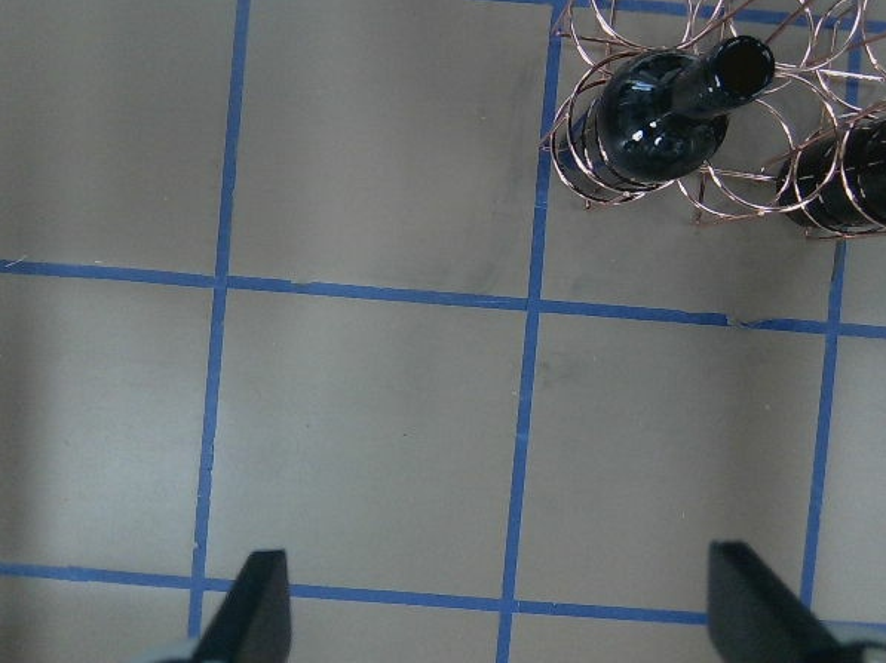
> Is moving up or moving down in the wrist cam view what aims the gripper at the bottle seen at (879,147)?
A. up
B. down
A.
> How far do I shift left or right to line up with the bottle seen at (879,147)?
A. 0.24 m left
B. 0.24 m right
B.
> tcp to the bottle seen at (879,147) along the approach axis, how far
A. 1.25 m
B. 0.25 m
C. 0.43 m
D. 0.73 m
B.
